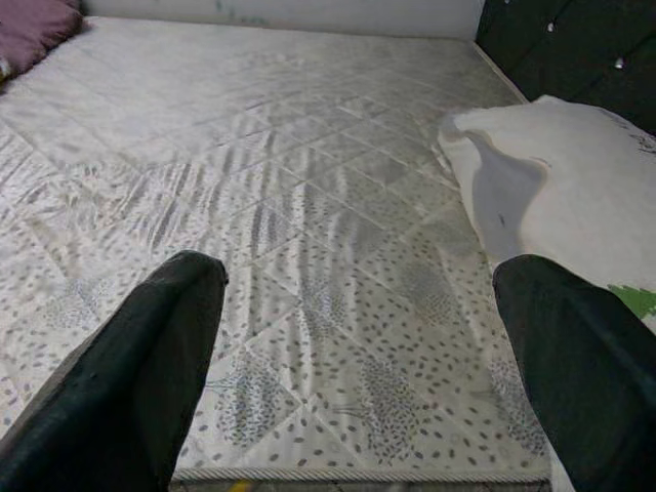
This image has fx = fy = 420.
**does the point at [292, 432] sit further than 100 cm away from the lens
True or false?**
false

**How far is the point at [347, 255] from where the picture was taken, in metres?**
Roughly 0.598 m from the viewpoint.

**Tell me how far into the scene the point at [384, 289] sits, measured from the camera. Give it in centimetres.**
55.6 cm from the camera.

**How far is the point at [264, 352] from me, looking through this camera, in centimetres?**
Depth: 47.1 cm.

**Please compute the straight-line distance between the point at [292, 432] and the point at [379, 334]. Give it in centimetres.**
They're about 15.3 cm apart.

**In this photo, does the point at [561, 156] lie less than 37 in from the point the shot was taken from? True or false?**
true

